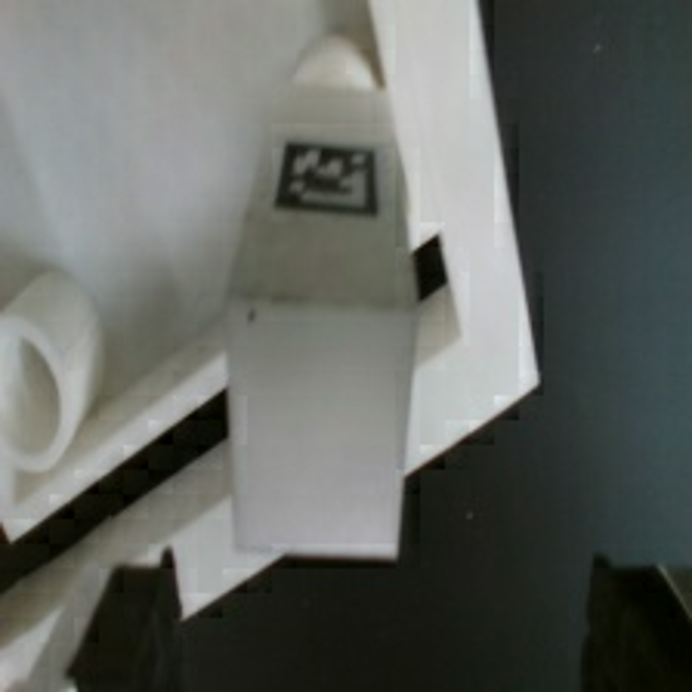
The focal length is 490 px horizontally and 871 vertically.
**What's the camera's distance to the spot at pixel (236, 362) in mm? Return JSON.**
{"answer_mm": 79}

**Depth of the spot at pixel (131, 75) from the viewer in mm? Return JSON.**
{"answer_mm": 165}

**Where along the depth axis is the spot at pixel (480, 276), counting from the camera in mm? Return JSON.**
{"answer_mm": 153}

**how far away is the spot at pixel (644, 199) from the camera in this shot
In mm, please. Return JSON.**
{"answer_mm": 176}

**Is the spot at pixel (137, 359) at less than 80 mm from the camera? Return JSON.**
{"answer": false}

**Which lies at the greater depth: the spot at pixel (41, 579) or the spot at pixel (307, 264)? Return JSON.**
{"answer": "spot at pixel (41, 579)"}

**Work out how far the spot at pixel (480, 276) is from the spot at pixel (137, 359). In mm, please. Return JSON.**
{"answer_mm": 128}

